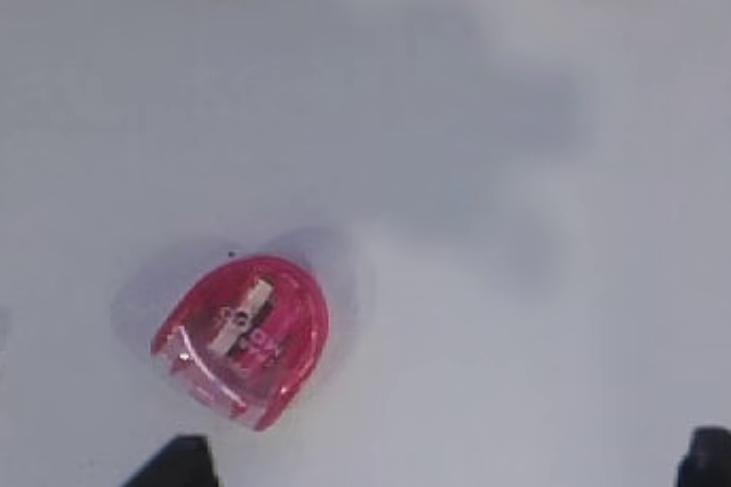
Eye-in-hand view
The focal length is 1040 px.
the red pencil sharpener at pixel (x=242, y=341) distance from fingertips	14 centimetres
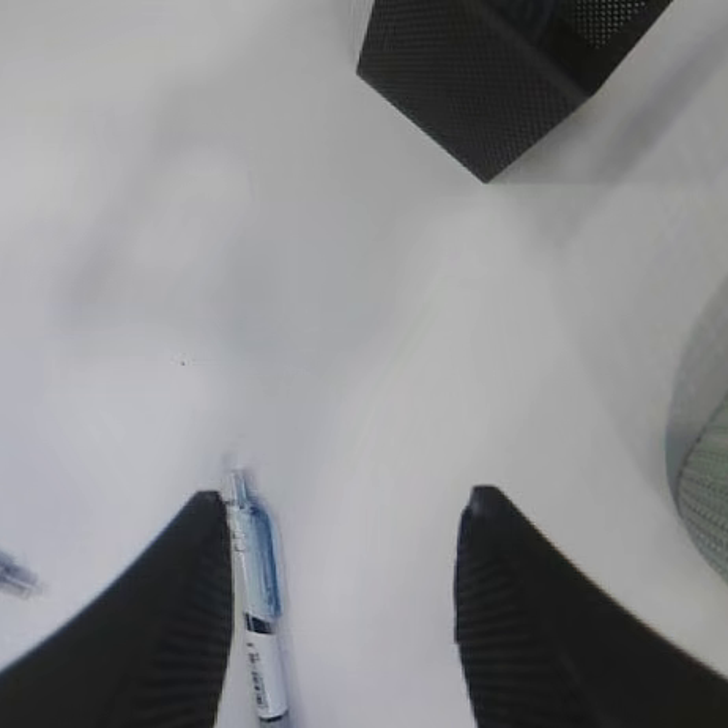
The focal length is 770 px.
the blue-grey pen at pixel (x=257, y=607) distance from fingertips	20 centimetres
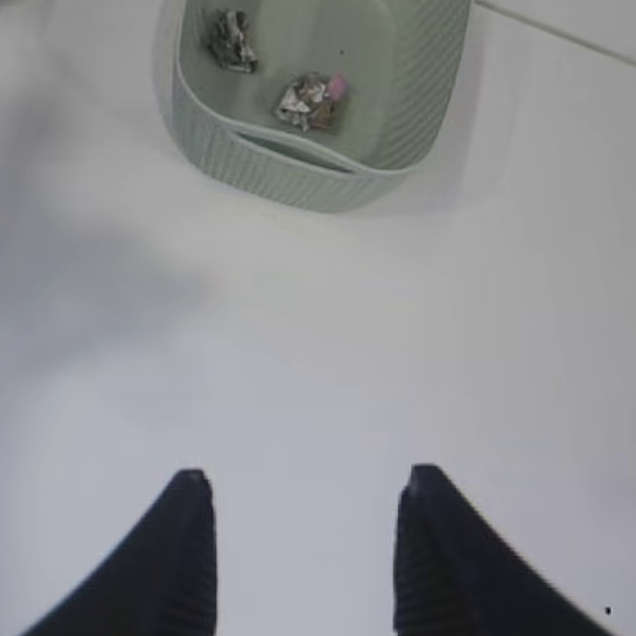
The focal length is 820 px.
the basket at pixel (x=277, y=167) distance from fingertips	34 centimetres
